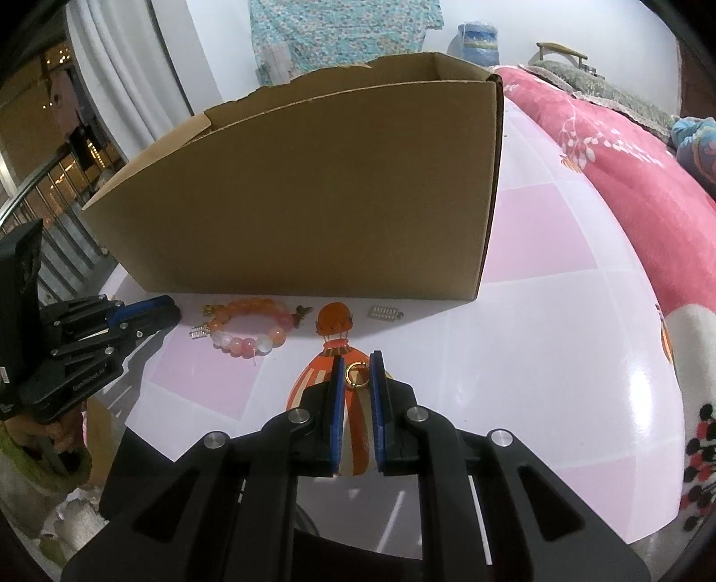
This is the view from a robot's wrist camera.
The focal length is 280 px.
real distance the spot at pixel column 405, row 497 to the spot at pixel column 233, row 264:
0.15 metres
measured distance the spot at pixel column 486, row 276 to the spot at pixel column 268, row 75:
2.15 metres
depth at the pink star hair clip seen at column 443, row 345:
No pink star hair clip in this image
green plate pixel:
Can't see any green plate
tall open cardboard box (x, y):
column 313, row 193
